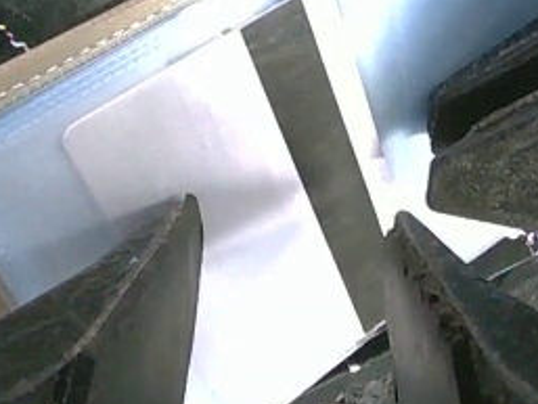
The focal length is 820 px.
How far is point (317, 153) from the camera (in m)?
0.161
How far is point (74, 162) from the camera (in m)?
0.137
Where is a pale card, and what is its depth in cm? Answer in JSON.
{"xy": [195, 187], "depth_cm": 15.1}
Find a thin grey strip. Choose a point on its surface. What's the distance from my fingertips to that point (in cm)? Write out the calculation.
Where the fingertips would meet: pixel (287, 223), depth ≈ 14.9 cm
Thin grey strip: pixel (317, 137), depth ≈ 16.0 cm
Forward = object depth - fingertip depth = 16.0 - 14.9 = 1.1 cm
Right of the fingertips ≈ 0.6 cm
Down from the fingertips ≈ -1.5 cm
Total distance = √(forward² + right² + down²) = √(1.1² + 0.6² + (-1.5)²) = 2.0 cm
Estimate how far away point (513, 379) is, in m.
0.071
